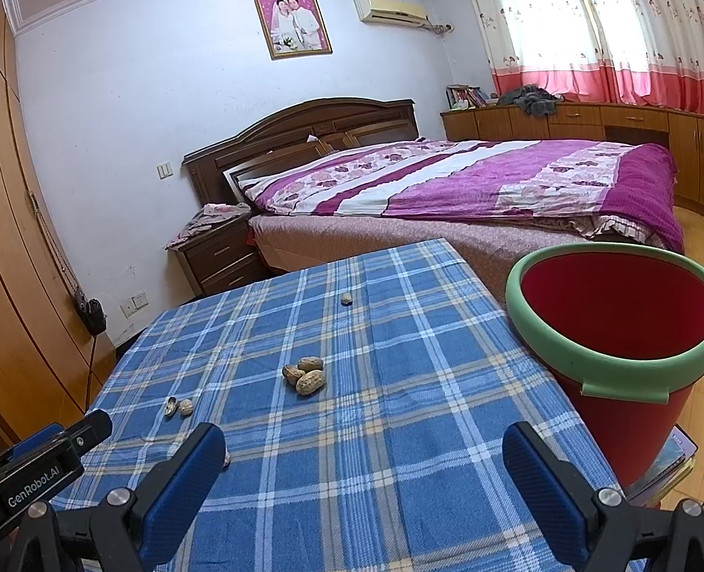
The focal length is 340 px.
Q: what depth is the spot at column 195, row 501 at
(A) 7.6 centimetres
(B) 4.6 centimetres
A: (A) 7.6 centimetres
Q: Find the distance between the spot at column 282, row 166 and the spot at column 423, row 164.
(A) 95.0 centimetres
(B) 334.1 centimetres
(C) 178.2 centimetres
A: (A) 95.0 centimetres
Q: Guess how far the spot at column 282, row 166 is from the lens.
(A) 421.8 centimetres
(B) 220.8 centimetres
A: (B) 220.8 centimetres
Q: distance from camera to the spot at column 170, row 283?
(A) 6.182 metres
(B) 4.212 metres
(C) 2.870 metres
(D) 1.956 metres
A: (D) 1.956 metres
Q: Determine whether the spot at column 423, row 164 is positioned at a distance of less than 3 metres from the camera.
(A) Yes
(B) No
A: (A) Yes
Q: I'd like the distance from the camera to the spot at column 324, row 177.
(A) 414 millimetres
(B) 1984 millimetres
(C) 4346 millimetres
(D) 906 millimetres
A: (B) 1984 millimetres
